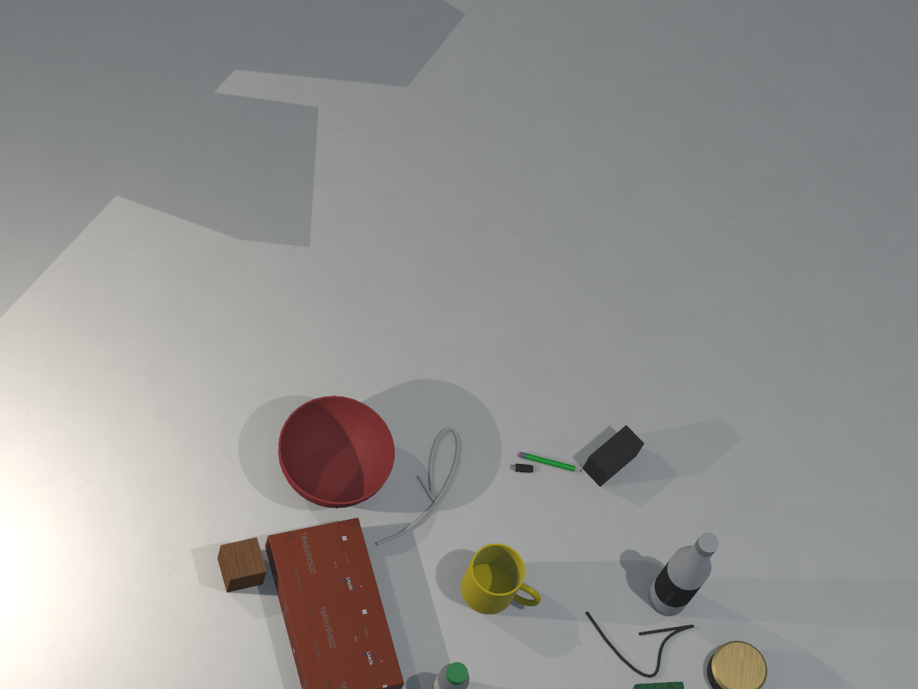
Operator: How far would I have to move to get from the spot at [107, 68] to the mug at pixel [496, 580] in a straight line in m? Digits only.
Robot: 1.03
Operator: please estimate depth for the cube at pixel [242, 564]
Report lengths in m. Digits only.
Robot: 3.49
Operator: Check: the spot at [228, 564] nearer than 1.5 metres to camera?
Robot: no
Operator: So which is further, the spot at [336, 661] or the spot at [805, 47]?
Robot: spot at [805, 47]
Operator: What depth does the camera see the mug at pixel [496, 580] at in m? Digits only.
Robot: 3.61
